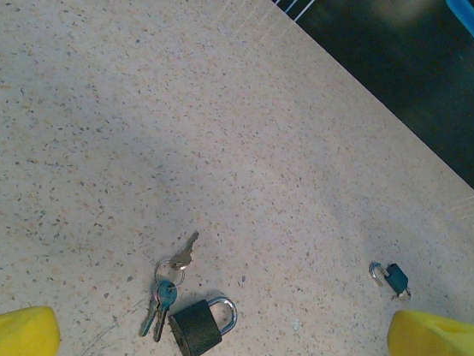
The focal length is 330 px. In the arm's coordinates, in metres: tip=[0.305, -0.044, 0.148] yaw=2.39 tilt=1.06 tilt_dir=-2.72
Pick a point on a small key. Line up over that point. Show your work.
Small key: at (181, 258)
Spot straight below the gripper: (92, 348)
Error right in the image ≈ 0.054 m
Error up in the image ≈ 0.064 m
Image right, in the arm's axes = (cos(yaw), sin(yaw)) = (cos(2.39), sin(2.39)) = (-0.731, 0.683)
Image up, in the arm's axes = (-sin(yaw), cos(yaw)) = (-0.683, -0.731)
Move = error right × image right + error up × image up = 0.054 × (-0.731, 0.683) + 0.064 × (-0.683, -0.731) = (-0.083, -0.010) m
Target = tip + move = (0.305, -0.044) + (-0.083, -0.010) = (0.222, -0.054) m
Length of the move = √((-0.083)² + (-0.010)²) = 0.084 m
Already lined up (within 0.02 m)? 0.084 ≥ 0.02, so no
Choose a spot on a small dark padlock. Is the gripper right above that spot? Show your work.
Small dark padlock: at (393, 274)
Spot straight below the gripper: (92, 348)
Error right in the image ≈ 0.316 m
Error up in the image ≈ 0.088 m
Image right, in the arm's axes = (cos(yaw), sin(yaw)) = (cos(2.39), sin(2.39)) = (-0.731, 0.683)
Image up, in the arm's axes = (-sin(yaw), cos(yaw)) = (-0.683, -0.731)
Move = error right × image right + error up × image up = 0.316 × (-0.731, 0.683) + 0.088 × (-0.683, -0.731) = (-0.291, 0.152) m
Target = tip + move = (0.305, -0.044) + (-0.291, 0.152) = (0.014, 0.108) m
Length of the move = √((-0.291)² + 0.152²) = 0.328 m
Lined up (within 0.02 m)? 0.328 ≥ 0.02, so no
